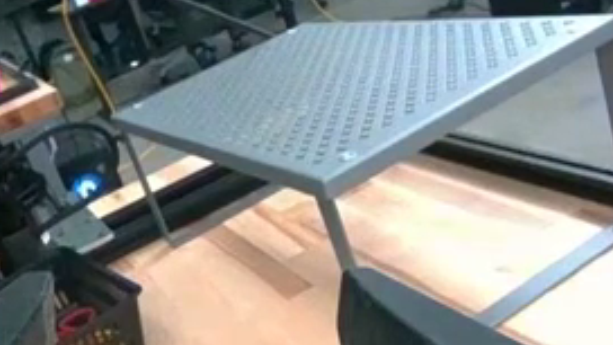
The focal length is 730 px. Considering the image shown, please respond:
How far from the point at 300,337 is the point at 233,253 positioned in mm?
154

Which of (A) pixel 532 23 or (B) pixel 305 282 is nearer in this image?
(A) pixel 532 23

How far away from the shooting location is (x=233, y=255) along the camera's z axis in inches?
24.95

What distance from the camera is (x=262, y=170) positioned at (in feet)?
1.402

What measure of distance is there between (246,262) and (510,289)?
0.698 ft

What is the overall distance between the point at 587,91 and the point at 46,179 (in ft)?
8.564

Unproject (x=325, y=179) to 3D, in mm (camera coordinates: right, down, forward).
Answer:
(8, 3, 380)

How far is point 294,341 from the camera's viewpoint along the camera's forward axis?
49.6 cm

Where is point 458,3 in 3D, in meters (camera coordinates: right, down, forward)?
(0.772, -0.891, 4.158)

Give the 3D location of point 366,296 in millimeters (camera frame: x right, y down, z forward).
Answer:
(7, 16, 101)

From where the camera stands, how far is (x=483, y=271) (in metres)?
0.516

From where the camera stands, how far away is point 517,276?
1.643 ft

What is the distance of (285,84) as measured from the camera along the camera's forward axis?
1.850ft

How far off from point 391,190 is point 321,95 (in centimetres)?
17.7

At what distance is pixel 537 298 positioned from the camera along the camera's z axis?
475mm

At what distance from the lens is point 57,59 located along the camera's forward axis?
13.052 feet

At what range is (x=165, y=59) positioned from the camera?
4476 mm

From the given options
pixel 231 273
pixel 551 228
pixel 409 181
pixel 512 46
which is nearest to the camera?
pixel 512 46

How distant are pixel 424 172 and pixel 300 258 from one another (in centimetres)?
15.0

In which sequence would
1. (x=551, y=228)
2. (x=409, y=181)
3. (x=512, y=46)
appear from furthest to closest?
(x=409, y=181) > (x=551, y=228) > (x=512, y=46)

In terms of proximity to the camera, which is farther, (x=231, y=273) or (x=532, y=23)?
(x=231, y=273)

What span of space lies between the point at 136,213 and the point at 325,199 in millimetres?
397

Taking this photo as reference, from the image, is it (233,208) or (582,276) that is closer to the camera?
(582,276)
